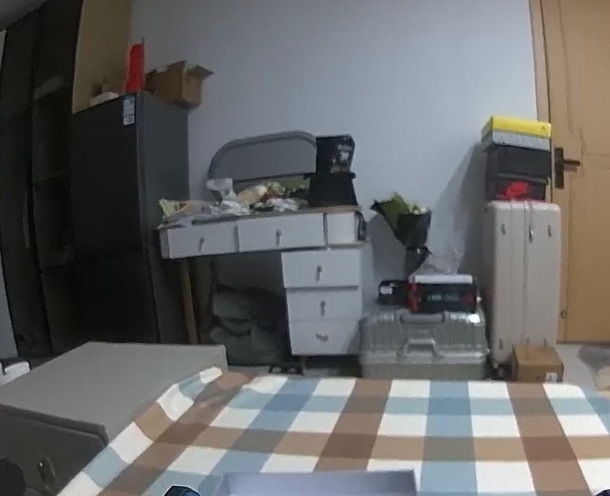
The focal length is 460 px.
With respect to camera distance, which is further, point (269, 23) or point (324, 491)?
point (269, 23)

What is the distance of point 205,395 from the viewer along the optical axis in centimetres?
73.3

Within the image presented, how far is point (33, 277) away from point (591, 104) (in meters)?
3.257

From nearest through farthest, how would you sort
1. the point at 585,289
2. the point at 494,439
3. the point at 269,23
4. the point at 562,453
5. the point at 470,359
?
the point at 562,453 → the point at 494,439 → the point at 470,359 → the point at 585,289 → the point at 269,23

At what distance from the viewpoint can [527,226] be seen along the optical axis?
1622 mm

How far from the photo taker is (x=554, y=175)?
2.031 metres

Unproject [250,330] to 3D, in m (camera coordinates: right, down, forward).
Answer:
(-0.266, 0.387, 2.180)

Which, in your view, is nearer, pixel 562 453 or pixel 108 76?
pixel 562 453

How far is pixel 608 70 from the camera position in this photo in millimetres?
1889

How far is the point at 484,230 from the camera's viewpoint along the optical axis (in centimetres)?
187.9

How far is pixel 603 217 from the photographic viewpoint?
196.6cm

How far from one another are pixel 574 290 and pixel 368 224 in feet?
3.678

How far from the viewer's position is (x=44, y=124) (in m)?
2.378

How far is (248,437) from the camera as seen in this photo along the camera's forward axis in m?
0.583

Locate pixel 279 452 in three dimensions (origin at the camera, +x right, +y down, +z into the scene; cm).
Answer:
(-3.9, 25.3, 53.2)

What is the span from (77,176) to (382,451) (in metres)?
2.266

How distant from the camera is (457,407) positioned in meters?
0.604

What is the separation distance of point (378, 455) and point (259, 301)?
1789mm

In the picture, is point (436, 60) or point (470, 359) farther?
point (436, 60)

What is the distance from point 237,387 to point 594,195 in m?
2.047

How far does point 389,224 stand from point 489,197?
1.575ft

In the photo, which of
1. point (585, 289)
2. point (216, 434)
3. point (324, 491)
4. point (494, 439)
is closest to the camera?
point (324, 491)

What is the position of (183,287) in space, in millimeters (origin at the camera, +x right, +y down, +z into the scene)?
(-623, 176, 2279)
